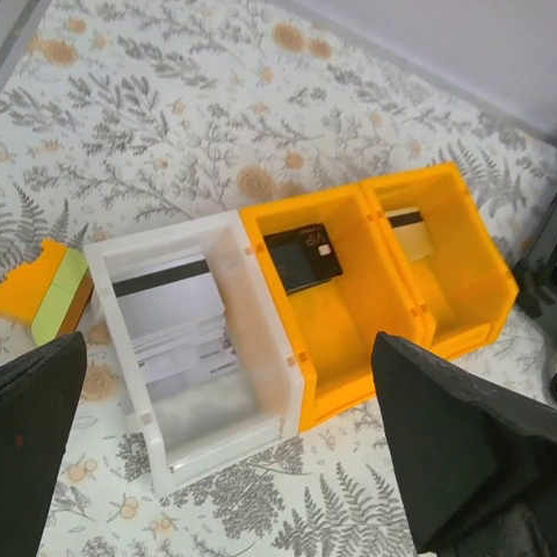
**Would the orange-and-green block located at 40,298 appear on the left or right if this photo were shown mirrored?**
right

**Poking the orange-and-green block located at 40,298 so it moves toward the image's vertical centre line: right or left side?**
left

